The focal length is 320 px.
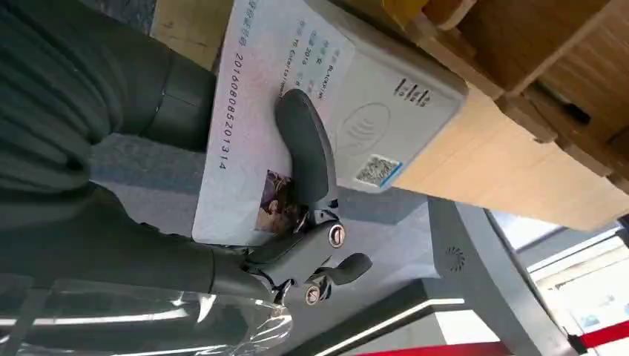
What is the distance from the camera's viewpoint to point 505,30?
0.313 ft

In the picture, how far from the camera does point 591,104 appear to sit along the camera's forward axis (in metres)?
0.139

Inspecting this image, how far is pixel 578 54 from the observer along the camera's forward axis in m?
0.129

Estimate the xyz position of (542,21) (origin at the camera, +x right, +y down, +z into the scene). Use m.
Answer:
(0.063, -0.044, 0.088)

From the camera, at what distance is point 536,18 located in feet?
0.293

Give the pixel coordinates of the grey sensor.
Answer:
[385, 110]

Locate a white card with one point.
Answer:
(253, 110)

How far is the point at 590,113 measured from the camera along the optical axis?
0.141 metres

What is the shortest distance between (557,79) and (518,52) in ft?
0.200

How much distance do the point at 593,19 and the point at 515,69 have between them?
0.061 ft

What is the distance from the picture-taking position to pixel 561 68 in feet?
0.433

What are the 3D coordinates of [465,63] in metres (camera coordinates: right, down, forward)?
(0.041, -0.032, 0.088)

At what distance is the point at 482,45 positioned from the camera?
0.099m

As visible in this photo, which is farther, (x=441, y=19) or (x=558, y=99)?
(x=558, y=99)

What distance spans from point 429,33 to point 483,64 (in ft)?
0.083

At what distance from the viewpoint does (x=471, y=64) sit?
0.294 ft
